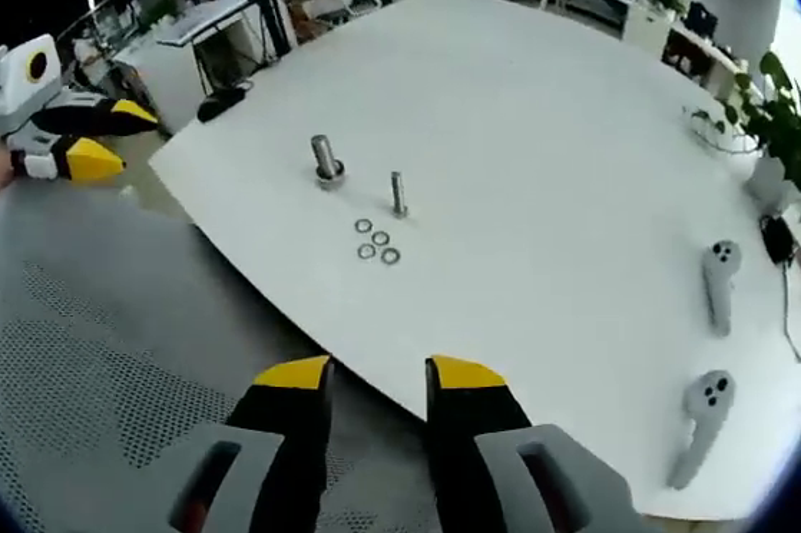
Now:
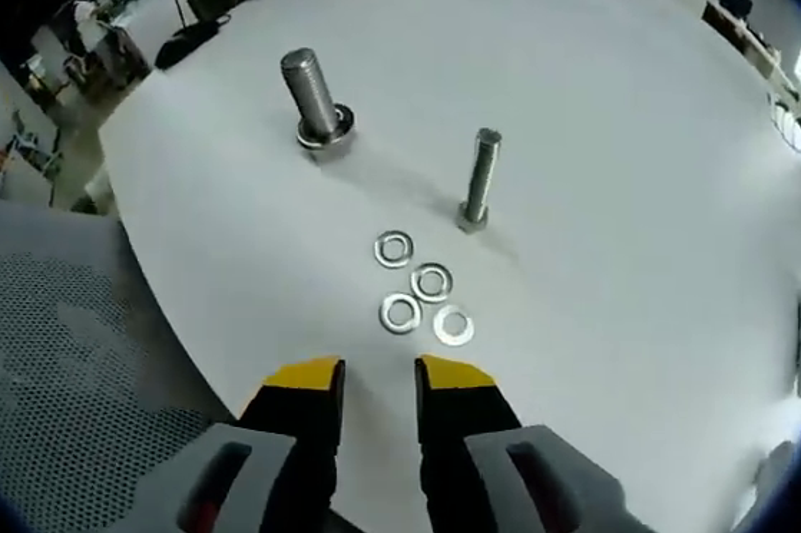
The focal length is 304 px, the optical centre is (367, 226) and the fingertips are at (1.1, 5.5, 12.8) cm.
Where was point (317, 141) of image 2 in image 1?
[326, 178]
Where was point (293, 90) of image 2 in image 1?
[316, 154]
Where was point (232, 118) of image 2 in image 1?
[269, 163]
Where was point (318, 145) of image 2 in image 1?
[326, 181]
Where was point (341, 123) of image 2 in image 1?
[338, 170]
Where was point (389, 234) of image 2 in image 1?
[361, 220]
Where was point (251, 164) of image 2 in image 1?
[286, 190]
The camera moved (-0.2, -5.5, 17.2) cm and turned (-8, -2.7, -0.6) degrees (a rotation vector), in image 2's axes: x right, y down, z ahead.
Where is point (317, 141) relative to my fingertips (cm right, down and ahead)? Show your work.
In image 1: (326, 178)
Lens distortion: small
Without the rotation = (326, 178) rotated by (8, 2.7, 0.6) degrees = (340, 133)
Disparity in x = 340 - 317 = 23 px
Pixels from centre = 340 - 367 = -27 px
Depth = (focal length * move right - pixels from centre * move ahead) / disparity = (304 * (-0.2) - (-27) * 17.2) / 23 = (-60.8 - (-464.4)) / 23 = 403.6 / 23 = 17.5 cm
Right of the camera ~ -3.0 cm
Down from the camera ~ -5.1 cm
Offset = (right, down, depth) - fingertips = (-3.0, -5.1, 17.5) - (1.1, 5.5, 12.8) = (-4.1, -10.6, 4.7) cm
Between the fingers? no
